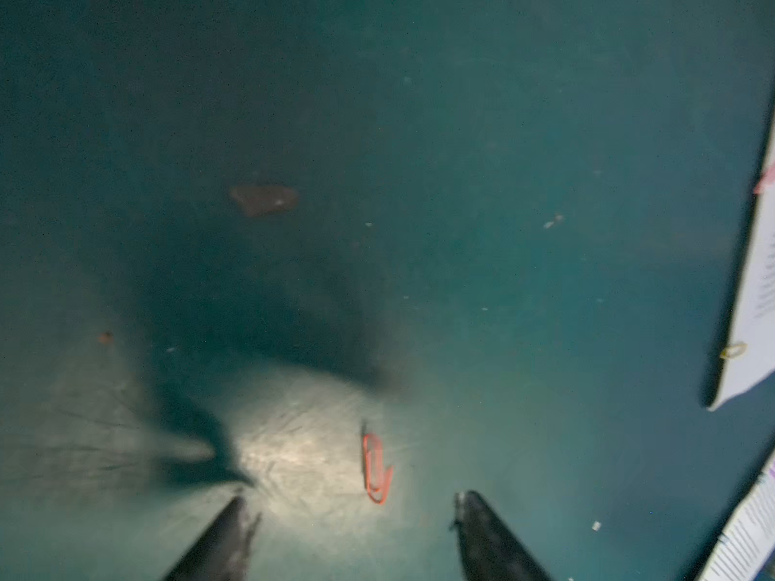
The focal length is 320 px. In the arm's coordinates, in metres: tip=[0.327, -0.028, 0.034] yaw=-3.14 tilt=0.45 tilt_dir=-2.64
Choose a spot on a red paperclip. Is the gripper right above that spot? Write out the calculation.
Red paperclip: at (378, 479)
Where the gripper would land: (330, 452)
Offset right in the image ~ 0.020 m
Offset up in the image ~ -0.017 m
Image right, in the arm's axes = (cos(yaw), sin(yaw)) = (cos(-3.14), sin(-3.14)) = (-1.000, -0.002)
Image up, in the arm's axes = (-sin(yaw), cos(yaw)) = (0.002, -1.000)
Move = offset right * image right + offset up * image up = 0.020 * (-1.000, -0.002) + (-0.017) * (0.002, -1.000) = (-0.020, 0.017) m
Target = tip + move = (0.327, -0.028) + (-0.020, 0.017) = (0.307, -0.011) m
Distance to move = sqrt((-0.020)**2 + 0.017**2) = 0.026 m
Lined up (within 0.02 m)? 0.026 >= 0.02, so no
